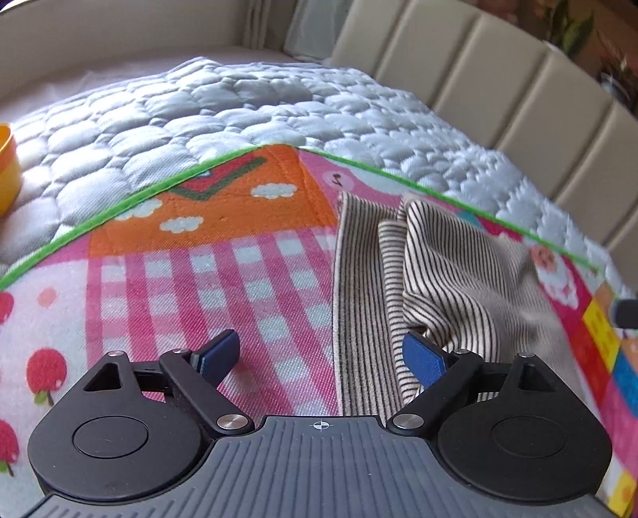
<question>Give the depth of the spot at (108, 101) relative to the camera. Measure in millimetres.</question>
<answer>About 298 millimetres from the camera.</answer>
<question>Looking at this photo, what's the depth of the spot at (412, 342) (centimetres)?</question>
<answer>12.4 centimetres, roughly.</answer>
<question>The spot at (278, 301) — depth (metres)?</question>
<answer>0.180 metres from the camera.</answer>
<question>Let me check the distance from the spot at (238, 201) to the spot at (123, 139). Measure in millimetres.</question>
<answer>It's about 176 millimetres.</answer>
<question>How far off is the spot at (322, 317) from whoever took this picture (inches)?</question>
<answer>Maybe 7.2 inches.</answer>
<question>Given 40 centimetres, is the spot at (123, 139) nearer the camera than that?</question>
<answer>yes</answer>
